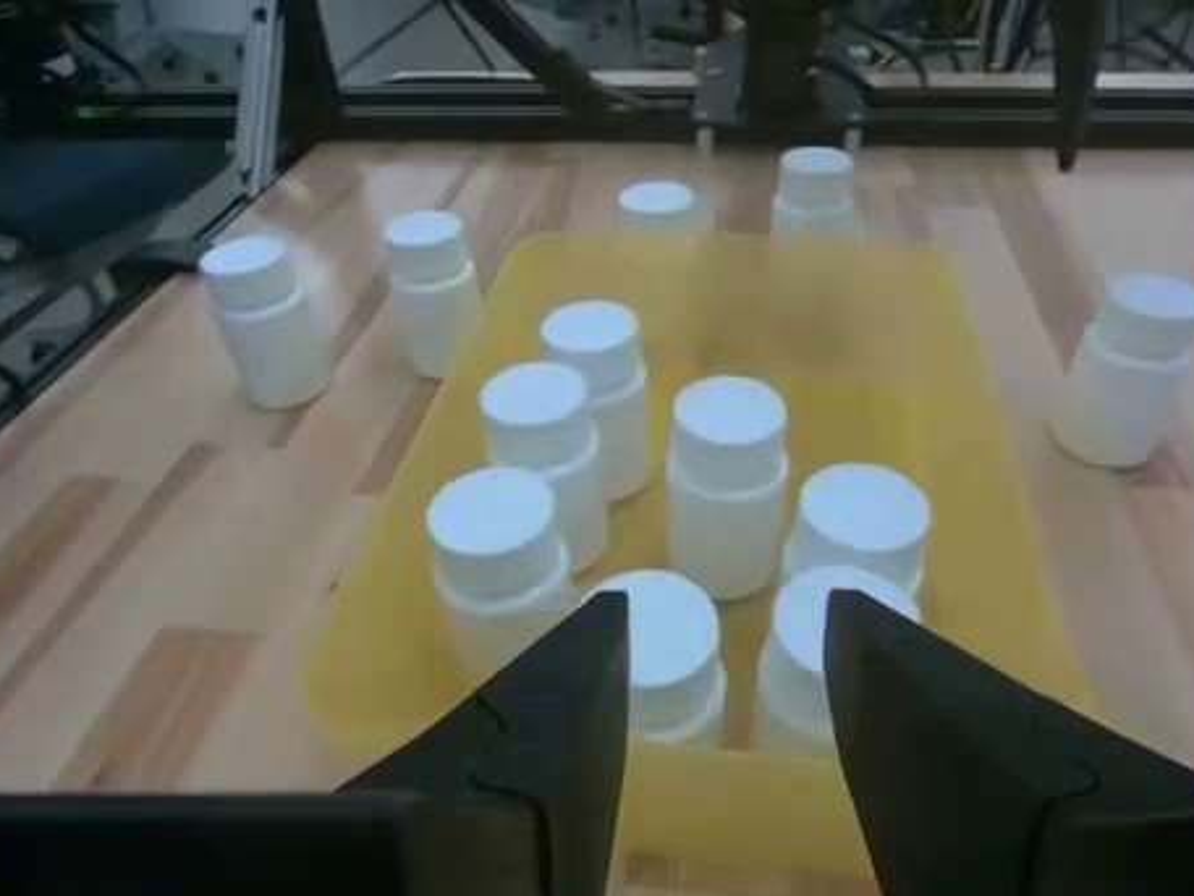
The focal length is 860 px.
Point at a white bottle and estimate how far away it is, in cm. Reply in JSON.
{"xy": [263, 315], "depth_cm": 36.8}
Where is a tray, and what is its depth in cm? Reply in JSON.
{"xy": [828, 315], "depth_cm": 38.8}
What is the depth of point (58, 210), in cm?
140.0
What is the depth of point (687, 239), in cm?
37.2
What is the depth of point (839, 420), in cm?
37.7
